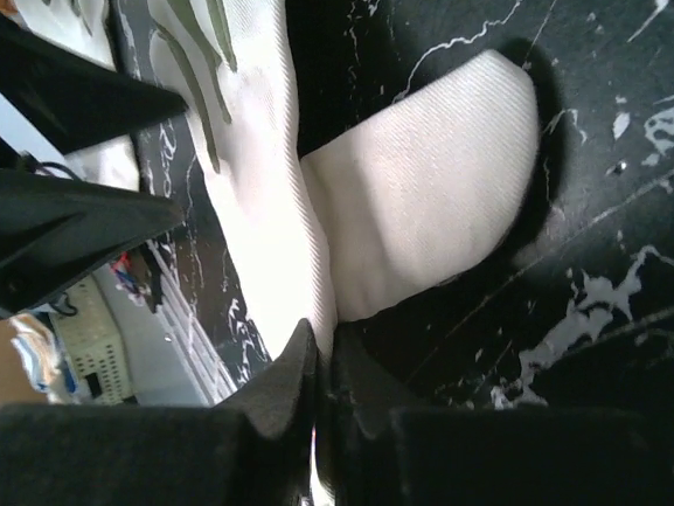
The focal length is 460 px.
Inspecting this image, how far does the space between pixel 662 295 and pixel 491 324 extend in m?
0.044

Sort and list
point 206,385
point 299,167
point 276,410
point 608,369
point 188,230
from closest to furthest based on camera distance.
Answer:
point 276,410
point 608,369
point 299,167
point 188,230
point 206,385

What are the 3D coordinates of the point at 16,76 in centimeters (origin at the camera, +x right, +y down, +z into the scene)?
(-14.7, -8.1, 21.1)

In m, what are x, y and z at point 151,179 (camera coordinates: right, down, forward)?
(-0.144, -0.057, 0.355)

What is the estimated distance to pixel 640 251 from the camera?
8.9 cm

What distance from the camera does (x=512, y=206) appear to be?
10.3cm

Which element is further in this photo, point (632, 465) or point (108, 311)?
point (108, 311)

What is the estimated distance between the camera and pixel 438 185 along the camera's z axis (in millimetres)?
110

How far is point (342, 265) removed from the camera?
12.9cm

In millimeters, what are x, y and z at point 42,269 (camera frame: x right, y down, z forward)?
(-123, 7, 189)

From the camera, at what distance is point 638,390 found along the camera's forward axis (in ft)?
0.315

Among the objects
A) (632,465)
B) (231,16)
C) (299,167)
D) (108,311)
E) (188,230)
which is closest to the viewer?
(632,465)

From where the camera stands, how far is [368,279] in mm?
127

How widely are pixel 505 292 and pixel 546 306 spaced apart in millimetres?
11

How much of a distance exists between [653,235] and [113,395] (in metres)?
0.896

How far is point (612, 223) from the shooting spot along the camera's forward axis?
0.301 ft

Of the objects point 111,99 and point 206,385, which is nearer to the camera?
point 111,99

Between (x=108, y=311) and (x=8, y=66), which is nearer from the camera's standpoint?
(x=8, y=66)

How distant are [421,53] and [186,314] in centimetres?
32.2

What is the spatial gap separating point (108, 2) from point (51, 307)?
527mm

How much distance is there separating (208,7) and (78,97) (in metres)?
0.098

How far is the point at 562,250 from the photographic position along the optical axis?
102 millimetres

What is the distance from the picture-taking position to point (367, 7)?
0.422ft
